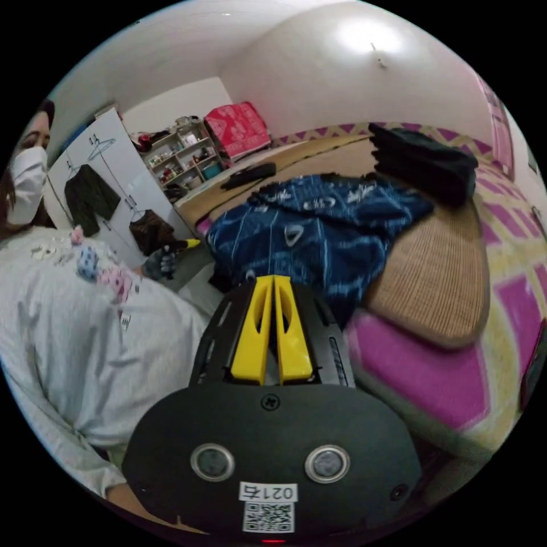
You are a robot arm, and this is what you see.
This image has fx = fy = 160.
Depth-wise, which is further back, pixel (132, 236) or pixel (379, 163)?
pixel (132, 236)
Could you work out the distance between pixel (200, 219) and pixel (379, 163)? (Unit: cm) Just the number.
81
Which is closer to the camera if you compare pixel (200, 219) and pixel (234, 164)?
pixel (200, 219)
please estimate depth for pixel (207, 216)
(Unit: cm) Just the number.
71
Estimate the camera's range to pixel (320, 143). (Unit: cm) Just the number.
126
